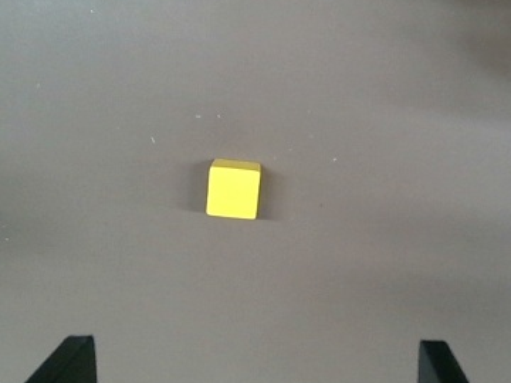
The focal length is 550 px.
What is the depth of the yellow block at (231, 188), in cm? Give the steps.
Physical size ≈ 4.7 cm
Endpoints: (209, 186), (258, 191)
Apparent size = √((258 − 209)² + (191 − 186)²) = 49 px
Distance from the camera = focal length × physical size ÷ apparent size = 550 × 4.7 ÷ 49 = 52.8 cm
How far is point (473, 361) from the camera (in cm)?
63.3
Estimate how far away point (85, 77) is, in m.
0.565
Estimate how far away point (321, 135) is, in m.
0.585
